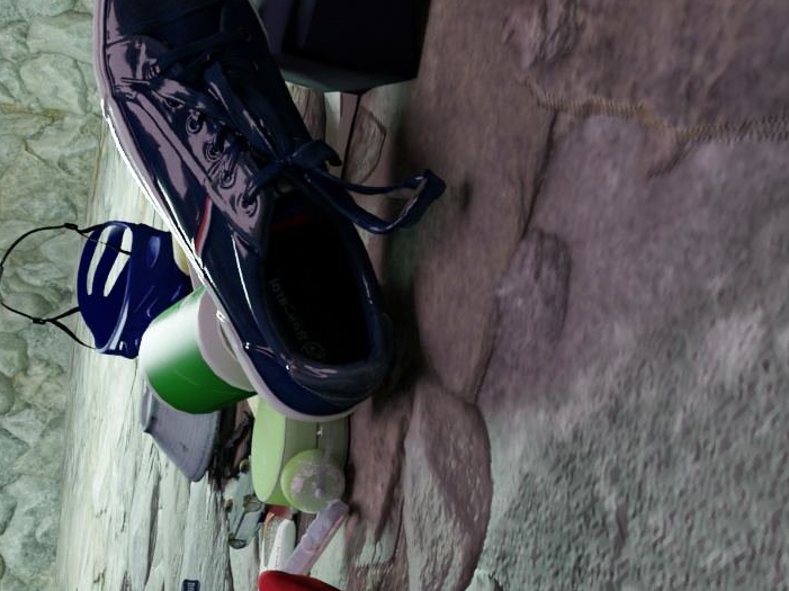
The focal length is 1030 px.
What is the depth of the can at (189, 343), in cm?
75.2
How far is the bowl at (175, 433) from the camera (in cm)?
97.5
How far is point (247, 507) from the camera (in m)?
0.769
